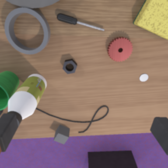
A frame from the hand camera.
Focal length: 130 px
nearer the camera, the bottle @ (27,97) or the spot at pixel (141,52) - the bottle @ (27,97)
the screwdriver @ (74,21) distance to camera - 279 millimeters
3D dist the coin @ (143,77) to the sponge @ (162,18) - 141 millimeters
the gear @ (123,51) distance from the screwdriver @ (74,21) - 127 millimeters
